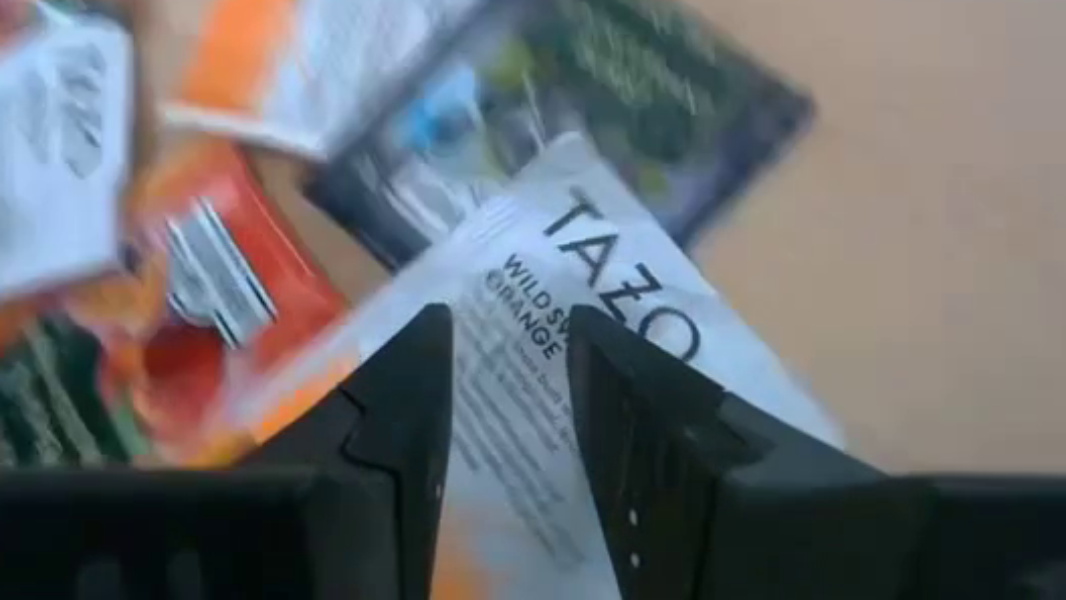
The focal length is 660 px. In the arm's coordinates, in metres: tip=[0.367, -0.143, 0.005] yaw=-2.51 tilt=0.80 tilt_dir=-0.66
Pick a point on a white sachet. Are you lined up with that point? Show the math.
White sachet: pixel (542, 316)
Going straight down, the gripper lands at: (529, 360)
Offset right in the image ≈ 0.003 m
Offset up in the image ≈ 0.008 m
Image right, in the arm's axes = (cos(yaw), sin(yaw)) = (cos(-2.51), sin(-2.51)) = (-0.807, -0.590)
Image up, in the arm's axes = (-sin(yaw), cos(yaw)) = (0.590, -0.807)
Move = offset right × image right + offset up × image up = 0.003 × (-0.807, -0.590) + 0.008 × (0.590, -0.807) = (0.002, -0.008) m
Goal = tip + move = (0.367, -0.143) + (0.002, -0.008) = (0.369, -0.151) m
Distance to move = √(0.002² + (-0.008)²) = 0.008 m
Lined up (within 0.02 m)? 0.008 < 0.02, so yes
